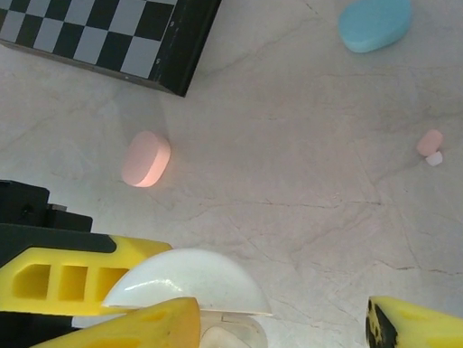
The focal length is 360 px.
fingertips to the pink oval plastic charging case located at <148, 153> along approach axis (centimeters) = 26.6
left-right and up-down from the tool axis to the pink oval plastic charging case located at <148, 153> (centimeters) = 13.2 to the left, then 6.1 down
